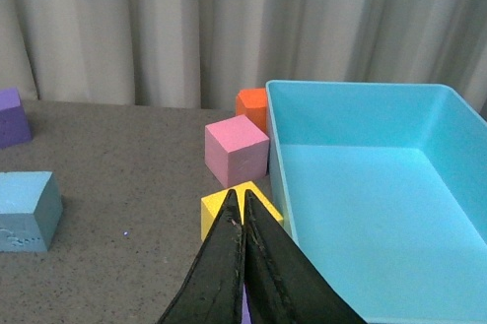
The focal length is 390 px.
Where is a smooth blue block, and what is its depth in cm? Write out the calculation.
Pixel: (21, 210)
Opposite edges: (20, 172), (20, 251)
Span in the image = 251 - 172 = 79 px
True span ≈ 8.2 cm
Distance = focal length · true span / span in the image = 390 · 8.2 / 79 = 40.5 cm
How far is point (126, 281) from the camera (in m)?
0.383
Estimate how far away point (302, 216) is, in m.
0.451
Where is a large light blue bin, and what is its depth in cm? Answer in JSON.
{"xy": [390, 175], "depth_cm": 50.9}
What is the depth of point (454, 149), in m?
0.478
